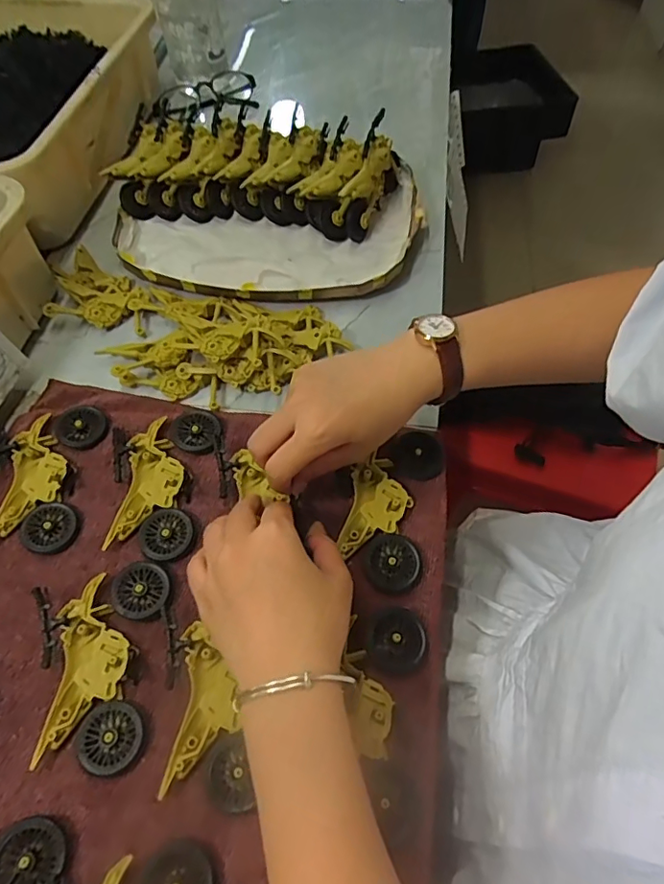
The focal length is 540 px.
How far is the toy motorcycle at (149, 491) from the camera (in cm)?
39.2
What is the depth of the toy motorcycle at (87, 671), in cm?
32.3
